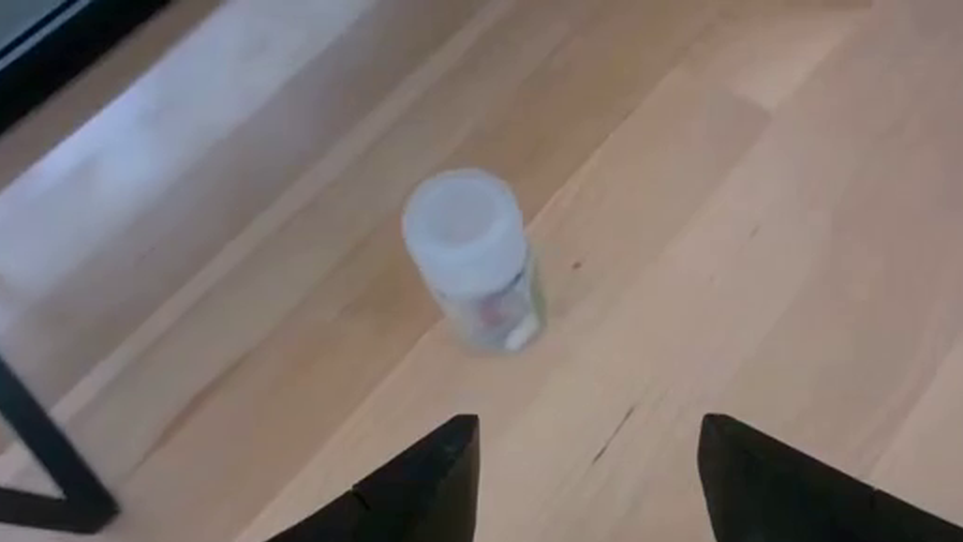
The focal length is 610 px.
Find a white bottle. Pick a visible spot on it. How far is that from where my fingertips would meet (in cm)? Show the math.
Where the fingertips would meet: pixel (583, 450), depth ≈ 11.0 cm
White bottle: pixel (461, 218), depth ≈ 16.6 cm
Forward = object depth − fingertip depth = 16.6 − 11.0 = 5.6 cm
Right of the fingertips ≈ -2.8 cm
Down from the fingertips ≈ -5.3 cm
Total distance = √(forward² + right² + down²) = √(5.6² + (-2.8)² + (-5.3)²) = 8.2 cm
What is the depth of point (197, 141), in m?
0.27
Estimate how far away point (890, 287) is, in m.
0.20
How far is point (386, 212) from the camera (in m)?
0.24
